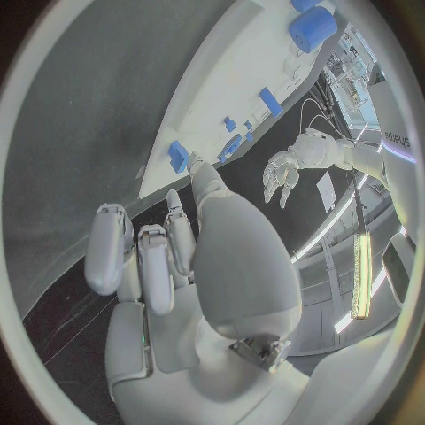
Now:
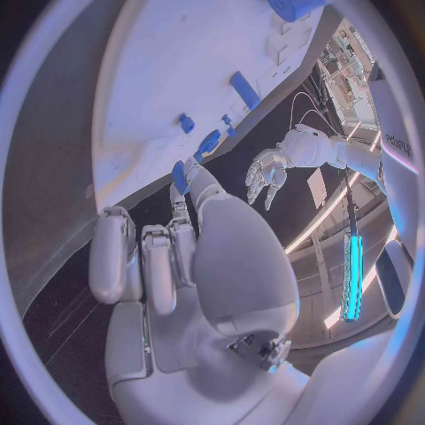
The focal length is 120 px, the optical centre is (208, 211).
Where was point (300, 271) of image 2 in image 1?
[310, 278]
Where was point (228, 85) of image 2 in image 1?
[258, 97]
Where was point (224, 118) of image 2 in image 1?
[246, 123]
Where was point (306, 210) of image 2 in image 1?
[316, 214]
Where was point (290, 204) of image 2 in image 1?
[301, 208]
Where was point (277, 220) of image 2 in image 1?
[288, 223]
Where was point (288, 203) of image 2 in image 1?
[298, 207]
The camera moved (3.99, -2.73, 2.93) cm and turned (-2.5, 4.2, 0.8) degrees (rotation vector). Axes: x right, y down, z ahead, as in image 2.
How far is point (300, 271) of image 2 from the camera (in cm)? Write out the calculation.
Match in image 1: (310, 278)
Lens distortion: too large to triangulate
Depth ≈ 226.5 cm
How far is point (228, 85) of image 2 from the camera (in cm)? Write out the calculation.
Match in image 1: (258, 97)
Lens distortion: too large to triangulate
Depth ≈ 10.6 cm
